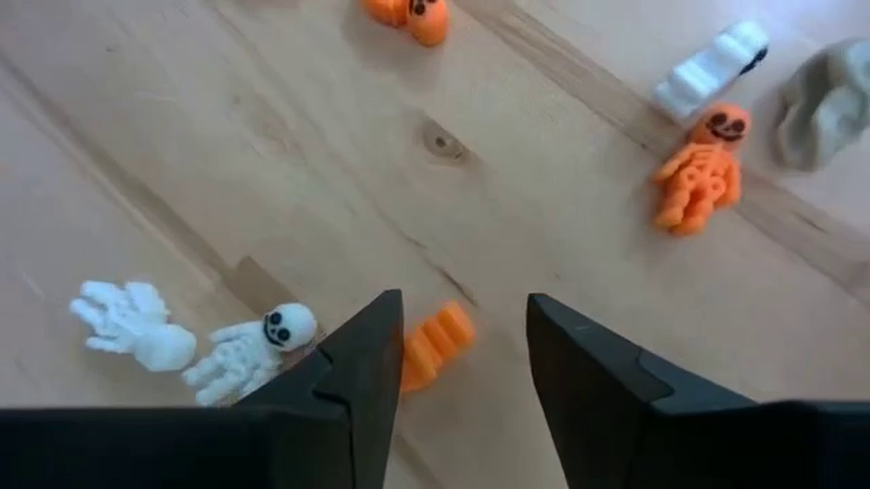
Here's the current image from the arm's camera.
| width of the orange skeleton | 1.9 cm. |
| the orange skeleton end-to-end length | 3.4 cm. |
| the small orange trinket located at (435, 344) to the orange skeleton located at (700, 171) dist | 8.0 cm. |
